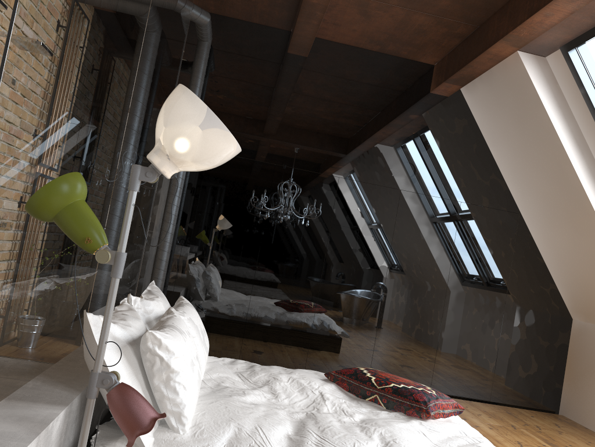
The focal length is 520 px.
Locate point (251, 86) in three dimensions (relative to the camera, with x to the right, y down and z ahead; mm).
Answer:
(-456, -1369, 5157)

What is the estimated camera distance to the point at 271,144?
5.16 m

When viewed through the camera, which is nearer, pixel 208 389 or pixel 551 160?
pixel 208 389

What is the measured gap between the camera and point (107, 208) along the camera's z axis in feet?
8.76

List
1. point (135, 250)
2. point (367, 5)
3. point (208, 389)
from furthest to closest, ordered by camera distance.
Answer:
point (367, 5) > point (135, 250) > point (208, 389)

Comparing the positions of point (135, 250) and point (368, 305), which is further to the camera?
point (368, 305)

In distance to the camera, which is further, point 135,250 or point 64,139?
point 135,250

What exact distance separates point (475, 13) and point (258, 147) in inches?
89.8

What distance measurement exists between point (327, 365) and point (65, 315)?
331 centimetres

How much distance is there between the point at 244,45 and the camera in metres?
5.16

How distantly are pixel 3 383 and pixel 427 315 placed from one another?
14.1ft

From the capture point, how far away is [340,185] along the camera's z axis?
5.24m

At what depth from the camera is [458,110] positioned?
5430 millimetres

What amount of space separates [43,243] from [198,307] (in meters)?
3.24

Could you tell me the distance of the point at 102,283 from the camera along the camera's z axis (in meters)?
2.88

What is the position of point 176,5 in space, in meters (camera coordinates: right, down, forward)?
(-0.83, -1.49, 3.53)

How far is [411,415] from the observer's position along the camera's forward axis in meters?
2.82

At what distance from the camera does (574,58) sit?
13.5 ft

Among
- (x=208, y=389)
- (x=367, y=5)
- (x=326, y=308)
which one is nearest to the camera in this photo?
(x=208, y=389)

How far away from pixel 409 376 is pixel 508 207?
2.05m

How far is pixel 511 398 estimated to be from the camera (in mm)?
5393

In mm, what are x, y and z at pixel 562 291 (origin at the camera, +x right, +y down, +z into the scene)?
(2799, 716, 5449)

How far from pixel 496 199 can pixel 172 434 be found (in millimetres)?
4479
